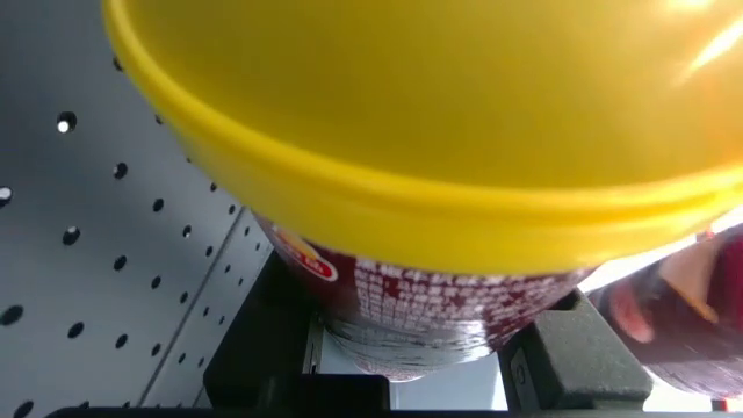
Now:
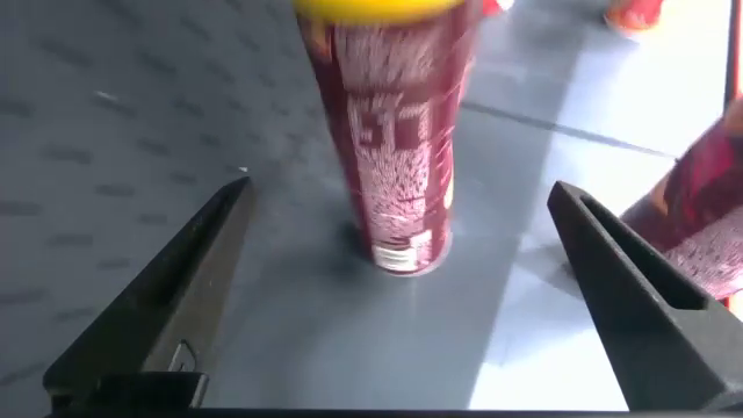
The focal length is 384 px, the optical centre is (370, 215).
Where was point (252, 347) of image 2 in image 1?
out of view
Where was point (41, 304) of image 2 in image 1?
out of view
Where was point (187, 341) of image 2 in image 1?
on the gripper
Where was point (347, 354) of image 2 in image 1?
out of view
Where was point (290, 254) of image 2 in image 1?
hidden
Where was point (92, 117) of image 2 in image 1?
out of view
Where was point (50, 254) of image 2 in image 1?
out of view
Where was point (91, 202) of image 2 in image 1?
out of view
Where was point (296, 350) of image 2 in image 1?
out of view
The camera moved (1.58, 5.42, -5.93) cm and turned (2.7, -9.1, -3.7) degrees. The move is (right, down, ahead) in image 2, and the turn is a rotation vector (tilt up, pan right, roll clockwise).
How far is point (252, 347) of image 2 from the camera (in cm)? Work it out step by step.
Same point in image 1: out of view, so can't triangulate
Estimated depth ≈ 26.1 cm
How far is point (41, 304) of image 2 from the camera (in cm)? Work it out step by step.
Same point in image 1: out of view, so can't triangulate
Estimated depth ≈ 15.0 cm
